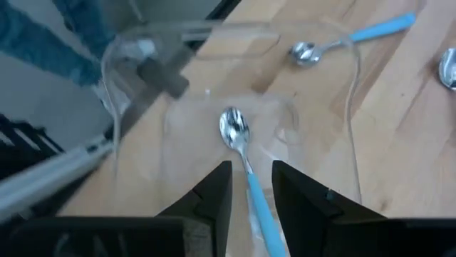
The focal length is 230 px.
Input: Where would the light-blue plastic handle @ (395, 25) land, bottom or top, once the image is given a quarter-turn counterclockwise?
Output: top
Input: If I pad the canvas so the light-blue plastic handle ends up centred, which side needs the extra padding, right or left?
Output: right
